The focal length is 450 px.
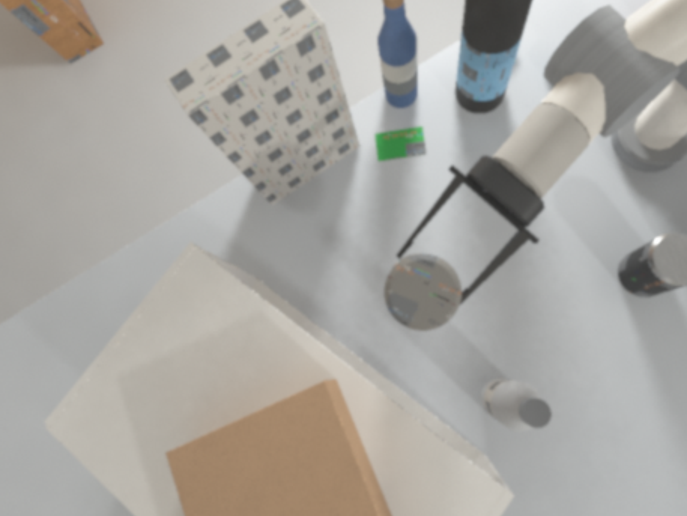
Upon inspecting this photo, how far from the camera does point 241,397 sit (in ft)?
1.704

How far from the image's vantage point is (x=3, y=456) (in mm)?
793

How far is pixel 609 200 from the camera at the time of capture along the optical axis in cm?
71.5

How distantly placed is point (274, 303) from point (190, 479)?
34.7 centimetres

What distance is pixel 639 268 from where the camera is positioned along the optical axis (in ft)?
2.004

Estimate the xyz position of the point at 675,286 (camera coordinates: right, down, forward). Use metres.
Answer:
(0.446, 0.038, 0.576)

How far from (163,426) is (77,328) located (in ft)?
1.308

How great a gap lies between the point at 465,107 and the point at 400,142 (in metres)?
0.127

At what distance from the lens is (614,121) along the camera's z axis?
44.8 cm

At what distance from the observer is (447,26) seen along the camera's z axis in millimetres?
1857

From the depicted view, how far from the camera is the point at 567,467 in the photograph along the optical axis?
63.5 centimetres

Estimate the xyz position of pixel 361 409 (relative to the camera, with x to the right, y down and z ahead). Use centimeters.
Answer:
(2.1, 16.7, 49.3)

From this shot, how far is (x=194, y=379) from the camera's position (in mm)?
534

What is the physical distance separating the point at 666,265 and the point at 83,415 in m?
0.753

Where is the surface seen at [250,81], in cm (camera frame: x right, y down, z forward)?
(-10.6, -20.3, 54.5)

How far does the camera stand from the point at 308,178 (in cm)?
80.8
